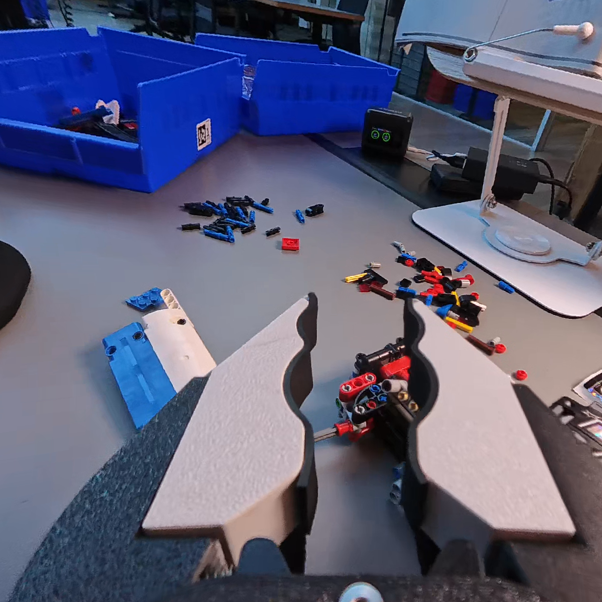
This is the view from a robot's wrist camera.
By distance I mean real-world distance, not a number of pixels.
> What distance separates pixel [74, 155] from pixel [255, 339]? Tell me briefly.
410 mm or so.
> What distance separates pixel [489, 499] from pixel [393, 220]? Tell me briefly.
421 mm or so.
> What distance separates pixel [565, 239] from pixel [313, 132]? Tell me briefly.
450 mm or so.
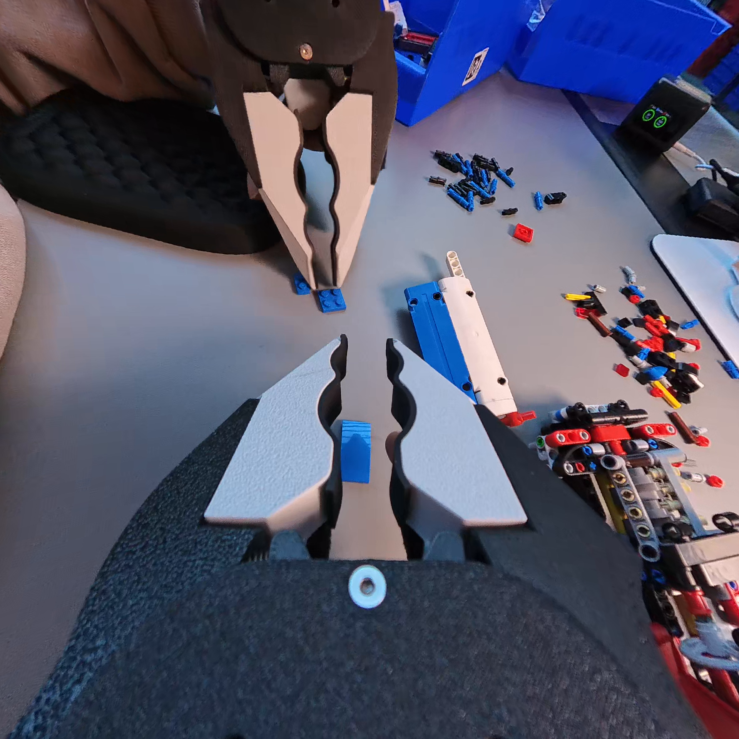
> What distance separates pixel [76, 12] from pixel [377, 357]? Tell me briefly.
280 mm or so.
> What distance separates pixel [371, 75] from pixel [93, 367]? Tell me briefly.
208 mm or so.
> What distance separates pixel [734, 568] from pixel [473, 557]? Tell me briefly.
156 mm or so.
